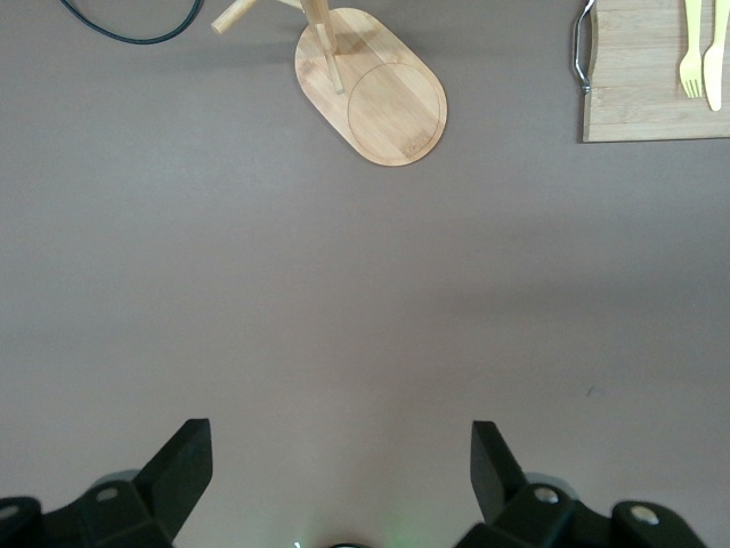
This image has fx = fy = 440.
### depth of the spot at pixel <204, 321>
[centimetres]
About 63.9 centimetres.

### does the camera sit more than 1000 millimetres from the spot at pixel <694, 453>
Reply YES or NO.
NO

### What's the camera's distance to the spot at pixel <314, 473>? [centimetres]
The spot at pixel <314, 473> sits about 68.6 centimetres away.

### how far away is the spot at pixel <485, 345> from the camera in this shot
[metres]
Around 0.644 metres.

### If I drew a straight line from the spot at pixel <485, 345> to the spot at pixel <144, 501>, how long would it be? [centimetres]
I get 57.9 centimetres.

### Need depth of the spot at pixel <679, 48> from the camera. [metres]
That's 0.549 metres.

